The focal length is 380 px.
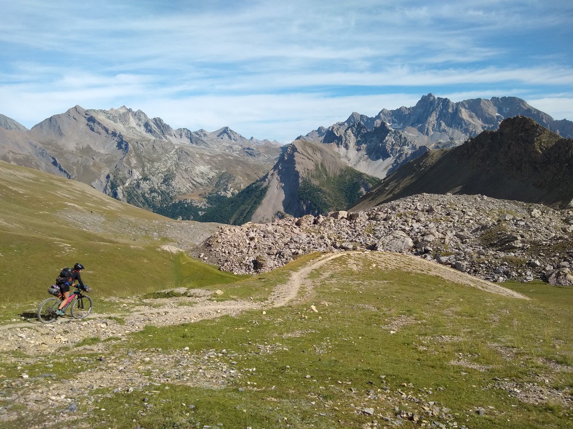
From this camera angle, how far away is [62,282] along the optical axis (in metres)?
27.3

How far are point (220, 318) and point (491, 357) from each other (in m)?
21.0

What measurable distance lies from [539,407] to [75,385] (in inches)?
830

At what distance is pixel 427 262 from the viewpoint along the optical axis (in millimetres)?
72188

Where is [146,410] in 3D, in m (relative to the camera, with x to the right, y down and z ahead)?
(-5.40, 7.57, 14.46)

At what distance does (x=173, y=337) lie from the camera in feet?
85.3

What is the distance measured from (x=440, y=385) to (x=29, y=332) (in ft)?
80.0

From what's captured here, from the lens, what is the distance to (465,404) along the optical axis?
57.6 feet

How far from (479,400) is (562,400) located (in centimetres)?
404

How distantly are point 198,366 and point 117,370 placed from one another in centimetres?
411

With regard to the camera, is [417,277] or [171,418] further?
[417,277]

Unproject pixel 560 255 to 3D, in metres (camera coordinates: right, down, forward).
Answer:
(54.94, 8.25, 75.31)

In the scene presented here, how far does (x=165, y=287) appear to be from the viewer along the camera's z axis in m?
79.6

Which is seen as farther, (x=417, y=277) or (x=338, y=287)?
(x=417, y=277)

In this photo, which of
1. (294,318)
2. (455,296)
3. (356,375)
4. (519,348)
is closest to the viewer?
(356,375)

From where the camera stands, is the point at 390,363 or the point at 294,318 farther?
the point at 294,318

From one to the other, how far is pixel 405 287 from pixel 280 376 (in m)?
37.8

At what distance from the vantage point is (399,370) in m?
21.6

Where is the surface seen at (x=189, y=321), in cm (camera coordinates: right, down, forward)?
(-811, 895, 3136)

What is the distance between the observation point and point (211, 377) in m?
19.3

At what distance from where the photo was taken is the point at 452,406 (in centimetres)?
1723

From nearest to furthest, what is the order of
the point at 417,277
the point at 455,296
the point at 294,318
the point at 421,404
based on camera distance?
the point at 421,404, the point at 294,318, the point at 455,296, the point at 417,277

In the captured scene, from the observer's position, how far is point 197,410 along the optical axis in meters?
14.9
